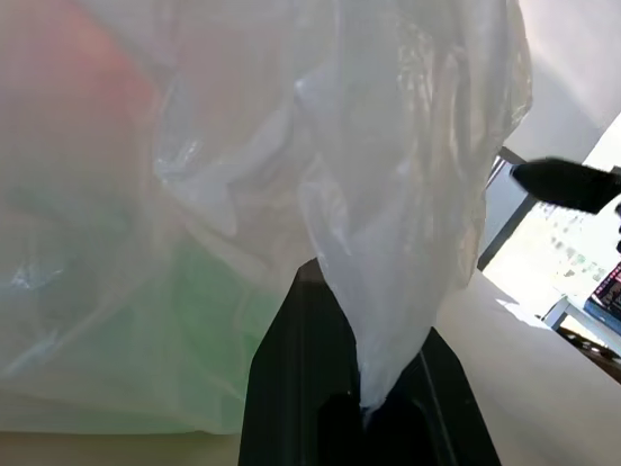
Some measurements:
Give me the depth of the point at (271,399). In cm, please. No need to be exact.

6

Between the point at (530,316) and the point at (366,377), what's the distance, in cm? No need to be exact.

65

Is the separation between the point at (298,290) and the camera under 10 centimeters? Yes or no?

Yes

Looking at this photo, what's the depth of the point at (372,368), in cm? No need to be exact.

6

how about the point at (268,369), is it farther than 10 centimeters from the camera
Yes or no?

No

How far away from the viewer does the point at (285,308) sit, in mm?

69

